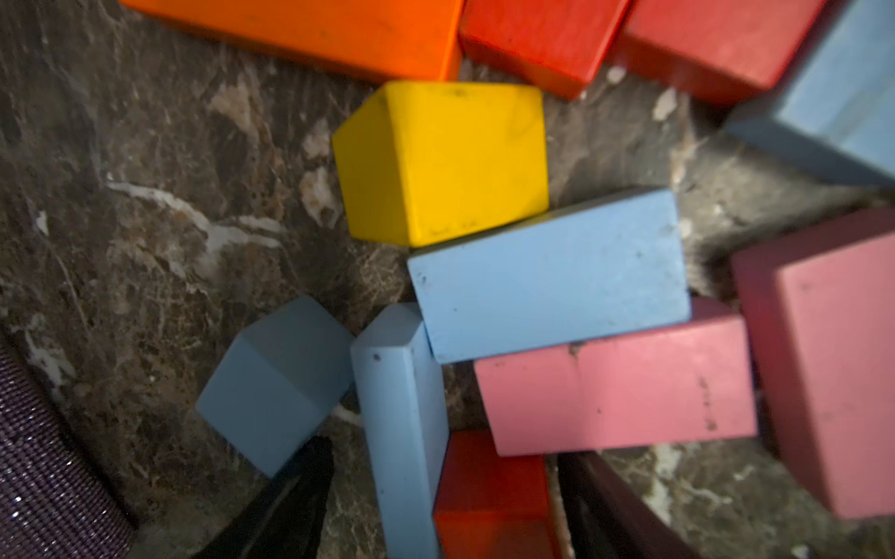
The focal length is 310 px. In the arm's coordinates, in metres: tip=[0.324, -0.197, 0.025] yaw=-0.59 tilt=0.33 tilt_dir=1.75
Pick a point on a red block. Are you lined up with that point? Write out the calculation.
Red block: at (488, 499)
Going straight down, the gripper lands at: (439, 448)
Gap right in the picture: about 0.016 m
Gap up in the picture: about 0.002 m
Picture right, in the arm's axes = (cos(yaw), sin(yaw)) = (cos(-0.59), sin(-0.59)) = (0.831, -0.556)
Picture up, in the arm's axes = (-sin(yaw), cos(yaw)) = (0.556, 0.831)
Move = gap right * picture right + gap up * picture up = 0.016 * (0.831, -0.556) + 0.002 * (0.556, 0.831) = (0.014, -0.007) m
Target = tip + move = (0.324, -0.197) + (0.014, -0.007) = (0.338, -0.204) m
Distance to move = sqrt(0.014^2 + (-0.007)^2) = 0.016 m
Lined up (within 0.02 m)? 0.016 < 0.02, so yes
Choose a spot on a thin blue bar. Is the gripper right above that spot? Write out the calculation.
Thin blue bar: at (402, 411)
Going straight down, the gripper lands at: (439, 448)
Gap right in the picture: about -0.004 m
Gap up in the picture: about 0.025 m
Picture right, in the arm's axes = (cos(yaw), sin(yaw)) = (cos(-0.59), sin(-0.59)) = (0.831, -0.556)
Picture up, in the arm's axes = (-sin(yaw), cos(yaw)) = (0.556, 0.831)
Move = gap right * picture right + gap up * picture up = -0.004 * (0.831, -0.556) + 0.025 * (0.556, 0.831) = (0.011, 0.023) m
Target = tip + move = (0.324, -0.197) + (0.011, 0.023) = (0.335, -0.174) m
Distance to move = sqrt(0.011^2 + 0.023^2) = 0.025 m
Lined up (within 0.02 m)? 0.025 >= 0.02, so no
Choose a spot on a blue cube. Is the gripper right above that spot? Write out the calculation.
Blue cube: at (276, 383)
Going straight down, the gripper lands at: (439, 448)
Gap right in the picture: about -0.037 m
Gap up in the picture: about 0.028 m
Picture right, in the arm's axes = (cos(yaw), sin(yaw)) = (cos(-0.59), sin(-0.59)) = (0.831, -0.556)
Picture up, in the arm's axes = (-sin(yaw), cos(yaw)) = (0.556, 0.831)
Move = gap right * picture right + gap up * picture up = -0.037 * (0.831, -0.556) + 0.028 * (0.556, 0.831) = (-0.015, 0.044) m
Target = tip + move = (0.324, -0.197) + (-0.015, 0.044) = (0.309, -0.153) m
Distance to move = sqrt((-0.015)^2 + 0.044^2) = 0.046 m
Lined up (within 0.02 m)? 0.046 >= 0.02, so no
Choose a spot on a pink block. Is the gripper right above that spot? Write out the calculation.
Pink block: at (616, 392)
Going straight down, the gripper lands at: (439, 448)
Gap right in the picture: about 0.044 m
Gap up in the picture: about 0.027 m
Picture right, in the arm's axes = (cos(yaw), sin(yaw)) = (cos(-0.59), sin(-0.59)) = (0.831, -0.556)
Picture up, in the arm's axes = (-sin(yaw), cos(yaw)) = (0.556, 0.831)
Move = gap right * picture right + gap up * picture up = 0.044 * (0.831, -0.556) + 0.027 * (0.556, 0.831) = (0.052, -0.002) m
Target = tip + move = (0.324, -0.197) + (0.052, -0.002) = (0.376, -0.199) m
Distance to move = sqrt(0.052^2 + (-0.002)^2) = 0.052 m
Lined up (within 0.02 m)? 0.052 >= 0.02, so no
